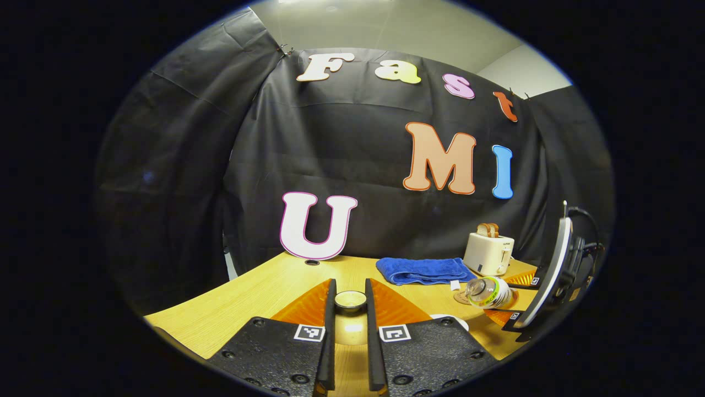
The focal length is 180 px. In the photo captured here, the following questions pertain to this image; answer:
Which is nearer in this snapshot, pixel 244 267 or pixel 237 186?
pixel 237 186

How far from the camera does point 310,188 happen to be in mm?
697

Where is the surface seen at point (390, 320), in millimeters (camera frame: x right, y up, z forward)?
(23, -81, 81)

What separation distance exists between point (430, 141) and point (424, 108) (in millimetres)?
201

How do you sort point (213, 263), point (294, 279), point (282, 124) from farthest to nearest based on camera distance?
point (282, 124), point (213, 263), point (294, 279)

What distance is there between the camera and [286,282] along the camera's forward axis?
15.67 inches

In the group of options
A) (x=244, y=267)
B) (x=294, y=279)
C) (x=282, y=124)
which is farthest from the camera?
(x=282, y=124)

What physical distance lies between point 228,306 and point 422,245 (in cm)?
69.3

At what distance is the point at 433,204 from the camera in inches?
25.58

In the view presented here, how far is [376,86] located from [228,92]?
25.86 inches

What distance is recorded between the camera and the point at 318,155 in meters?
0.702

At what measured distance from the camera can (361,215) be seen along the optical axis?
69.3cm

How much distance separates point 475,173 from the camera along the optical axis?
2.034 feet

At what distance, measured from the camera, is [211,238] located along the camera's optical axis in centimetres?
48.2

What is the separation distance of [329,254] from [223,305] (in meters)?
0.441

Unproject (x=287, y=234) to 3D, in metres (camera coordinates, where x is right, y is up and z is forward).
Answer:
(-0.253, -0.147, 0.649)

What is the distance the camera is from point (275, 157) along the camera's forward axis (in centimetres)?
66.5

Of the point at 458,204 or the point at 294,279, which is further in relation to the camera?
the point at 458,204

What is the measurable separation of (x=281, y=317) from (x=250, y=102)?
822mm

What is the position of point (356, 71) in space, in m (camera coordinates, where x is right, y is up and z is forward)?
(0.026, 0.774, 0.693)

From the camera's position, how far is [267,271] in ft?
1.462

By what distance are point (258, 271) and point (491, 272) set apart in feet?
2.502

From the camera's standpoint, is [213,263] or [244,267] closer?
[213,263]
